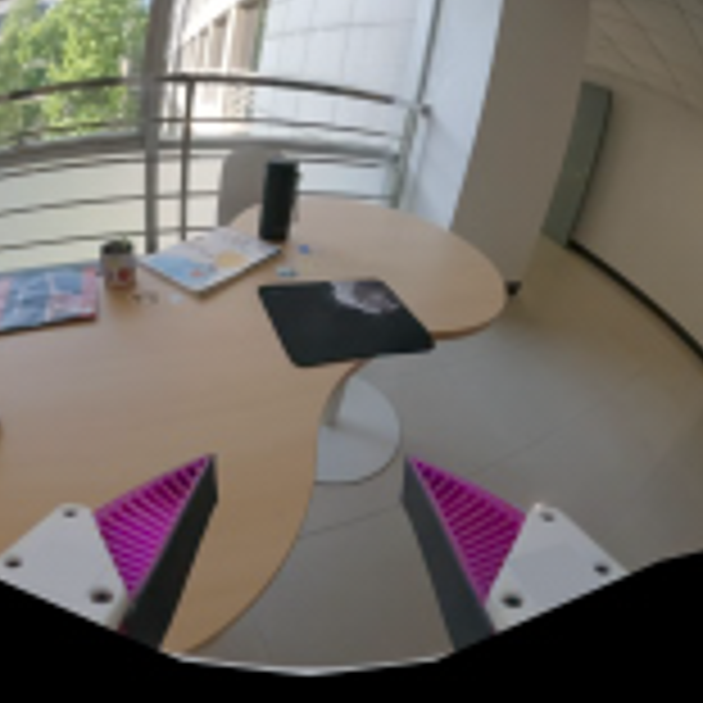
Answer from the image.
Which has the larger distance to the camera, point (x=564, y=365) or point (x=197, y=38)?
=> My answer is point (x=564, y=365).
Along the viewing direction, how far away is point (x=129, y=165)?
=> Looks like 5.3 ft.
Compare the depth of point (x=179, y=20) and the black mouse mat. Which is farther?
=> The farther one is point (x=179, y=20).
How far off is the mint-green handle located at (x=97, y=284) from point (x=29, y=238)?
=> I don't see the mint-green handle anywhere in the frame.
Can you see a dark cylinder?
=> Yes
